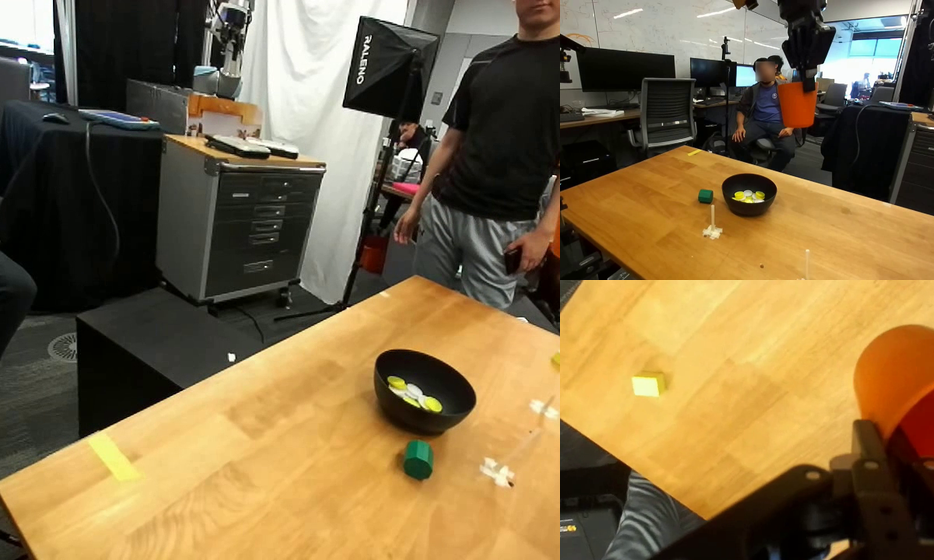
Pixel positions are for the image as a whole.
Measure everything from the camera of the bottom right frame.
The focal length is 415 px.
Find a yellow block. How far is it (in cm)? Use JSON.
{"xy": [648, 384], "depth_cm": 57.2}
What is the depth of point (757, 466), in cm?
67.2
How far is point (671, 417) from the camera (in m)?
0.63
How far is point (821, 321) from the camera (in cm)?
54.0
